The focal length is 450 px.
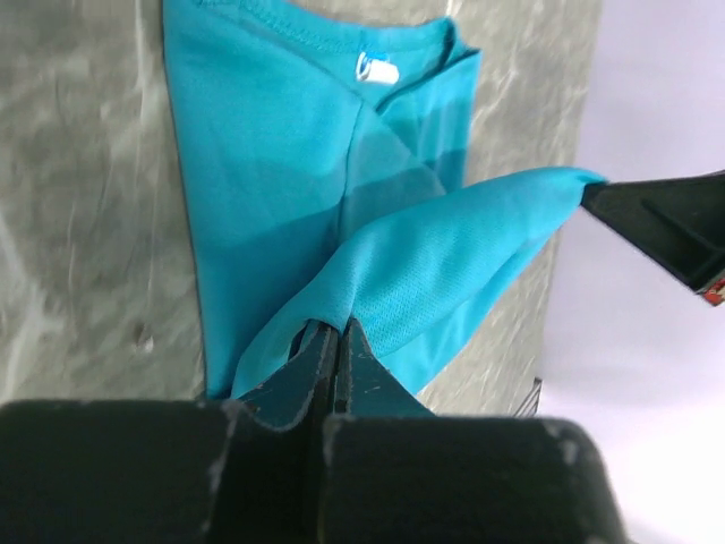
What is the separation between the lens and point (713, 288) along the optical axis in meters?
0.24

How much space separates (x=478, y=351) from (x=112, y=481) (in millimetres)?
497

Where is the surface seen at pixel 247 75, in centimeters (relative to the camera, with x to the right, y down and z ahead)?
(-4.6, -8.1, 17.9)

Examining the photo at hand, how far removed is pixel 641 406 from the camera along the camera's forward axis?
69.4cm

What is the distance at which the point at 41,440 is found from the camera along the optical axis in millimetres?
32

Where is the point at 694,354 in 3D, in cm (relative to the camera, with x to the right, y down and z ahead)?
(47.1, 11.2, 61.8)

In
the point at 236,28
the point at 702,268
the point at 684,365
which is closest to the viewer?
the point at 236,28

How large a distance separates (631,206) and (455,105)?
0.426ft

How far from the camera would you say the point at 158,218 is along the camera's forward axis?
0.17 meters

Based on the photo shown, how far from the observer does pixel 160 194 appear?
0.17 m

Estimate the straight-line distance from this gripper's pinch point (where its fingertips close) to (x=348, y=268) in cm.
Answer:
2.6

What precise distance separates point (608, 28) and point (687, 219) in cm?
42.4

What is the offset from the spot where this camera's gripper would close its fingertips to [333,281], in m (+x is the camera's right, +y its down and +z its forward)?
(-0.004, -0.015, 0.007)

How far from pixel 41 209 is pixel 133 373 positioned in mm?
74

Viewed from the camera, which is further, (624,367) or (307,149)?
(624,367)

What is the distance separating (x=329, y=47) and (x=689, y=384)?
706 millimetres

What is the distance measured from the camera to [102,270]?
16.0 cm

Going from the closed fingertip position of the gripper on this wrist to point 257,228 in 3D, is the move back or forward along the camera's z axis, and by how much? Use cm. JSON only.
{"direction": "forward", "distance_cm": 5.2}

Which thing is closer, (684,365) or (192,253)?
(192,253)

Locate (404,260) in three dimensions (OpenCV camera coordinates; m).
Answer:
(0.018, -0.006, 0.180)

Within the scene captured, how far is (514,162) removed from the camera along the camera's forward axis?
43.8 centimetres

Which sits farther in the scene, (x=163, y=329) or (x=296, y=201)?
(x=296, y=201)

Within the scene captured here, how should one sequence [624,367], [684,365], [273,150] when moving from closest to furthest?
1. [273,150]
2. [684,365]
3. [624,367]

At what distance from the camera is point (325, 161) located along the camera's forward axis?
222 mm

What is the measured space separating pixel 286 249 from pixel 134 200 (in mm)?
73

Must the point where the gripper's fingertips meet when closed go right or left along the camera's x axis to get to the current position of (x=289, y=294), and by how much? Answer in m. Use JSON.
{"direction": "left", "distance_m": 0.030}

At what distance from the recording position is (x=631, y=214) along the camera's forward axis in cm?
26.5
